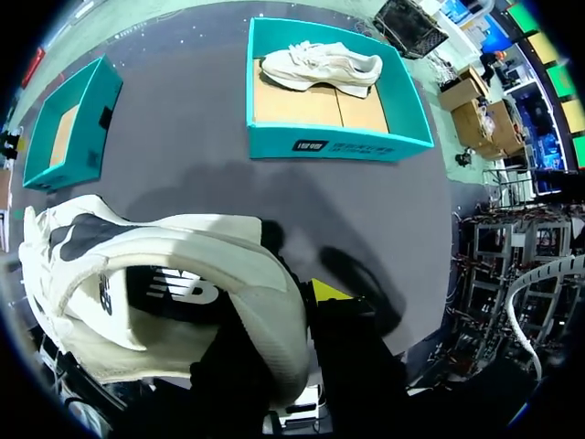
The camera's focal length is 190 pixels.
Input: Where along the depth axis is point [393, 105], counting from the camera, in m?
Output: Point [393, 105] is at a depth of 0.410 meters.
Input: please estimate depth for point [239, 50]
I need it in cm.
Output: The estimated depth of point [239, 50] from the camera is 37.4 centimeters.
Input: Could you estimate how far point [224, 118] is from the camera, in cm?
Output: Point [224, 118] sits 36.4 centimeters from the camera.
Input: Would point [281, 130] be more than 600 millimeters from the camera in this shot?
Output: No
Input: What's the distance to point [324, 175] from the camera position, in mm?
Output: The camera is separated from point [324, 175] by 408 millimeters.
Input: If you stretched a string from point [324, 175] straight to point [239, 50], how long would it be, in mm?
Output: A straight line from point [324, 175] to point [239, 50] would be 415 millimeters long.
